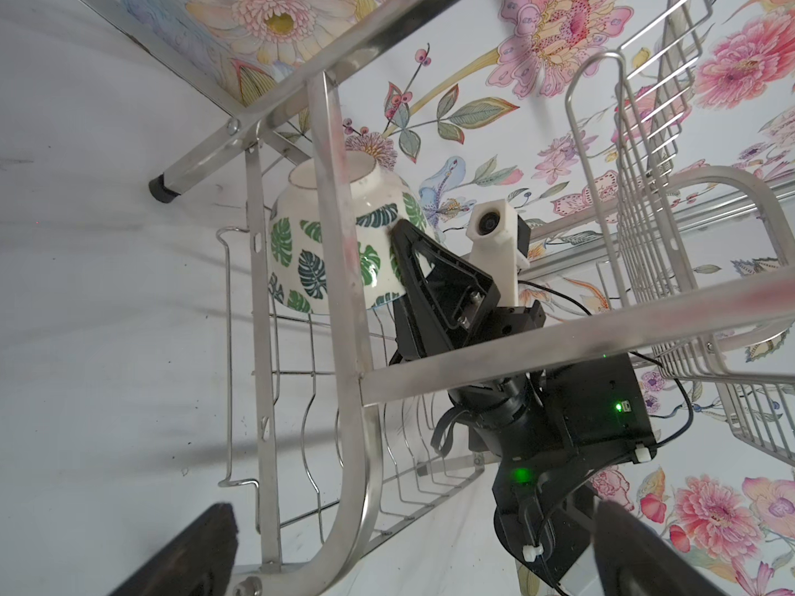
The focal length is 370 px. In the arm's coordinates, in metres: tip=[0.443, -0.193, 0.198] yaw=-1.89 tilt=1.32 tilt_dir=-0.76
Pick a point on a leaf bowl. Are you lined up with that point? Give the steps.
Leaf bowl: at (309, 244)
Spot straight below the gripper: (59, 561)
Offset right in the picture ≈ 0.006 m
Offset up in the picture ≈ 0.134 m
Picture right, in the arm's axes = (cos(yaw), sin(yaw)) = (cos(-1.89), sin(-1.89)) = (-0.314, -0.949)
Picture up, in the arm's axes = (-sin(yaw), cos(yaw)) = (0.949, -0.314)
Move = offset right * picture right + offset up * picture up = 0.006 * (-0.314, -0.949) + 0.134 * (0.949, -0.314) = (0.125, -0.048) m
New position = tip + move = (0.443, -0.193) + (0.125, -0.048) = (0.568, -0.241) m
Length of the move = sqrt(0.125^2 + (-0.048)^2) = 0.134 m
Lined up (within 0.02 m)? 0.134 >= 0.02, so no
